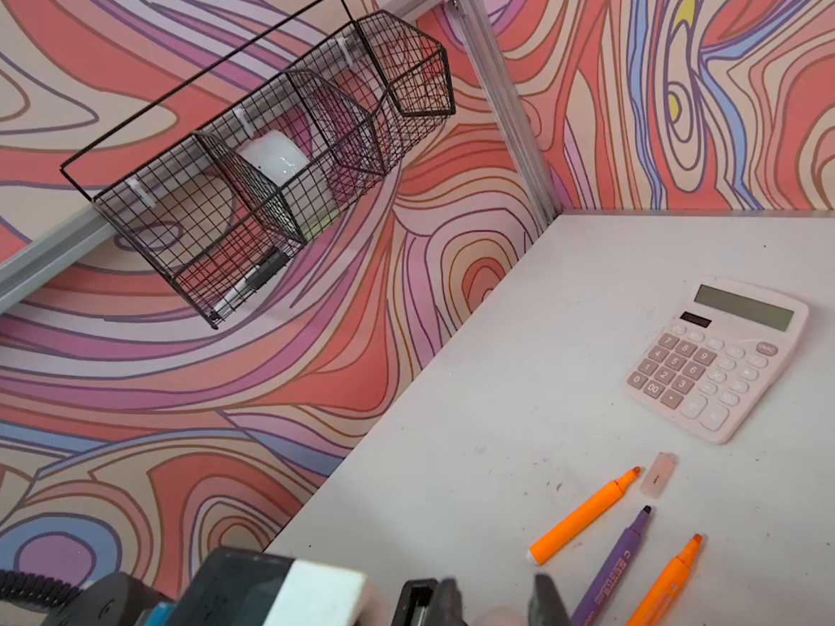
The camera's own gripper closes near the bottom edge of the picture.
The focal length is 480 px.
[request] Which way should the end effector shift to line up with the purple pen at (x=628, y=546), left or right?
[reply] Right, judging by the image.
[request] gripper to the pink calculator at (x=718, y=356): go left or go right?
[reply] The answer is right.
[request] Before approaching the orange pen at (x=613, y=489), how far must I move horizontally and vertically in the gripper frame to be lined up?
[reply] In gripper coordinates, pointing the fingers straight at the orange pen at (x=613, y=489) calls for a shift of 11.3 cm to the right and 21.9 cm down.
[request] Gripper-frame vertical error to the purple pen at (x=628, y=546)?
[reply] For the arm to point straight at the purple pen at (x=628, y=546), its up/down shift in the end effector's frame is 22.7 cm down.
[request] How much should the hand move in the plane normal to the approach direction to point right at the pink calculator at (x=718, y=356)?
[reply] Move 22.1 cm to the right and 13.7 cm down.
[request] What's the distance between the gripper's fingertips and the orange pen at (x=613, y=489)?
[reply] Something like 35.3 cm.
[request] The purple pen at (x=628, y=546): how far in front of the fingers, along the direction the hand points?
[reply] 20.3 cm more.
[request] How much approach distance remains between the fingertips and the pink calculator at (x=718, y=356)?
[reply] 32.8 cm or so.
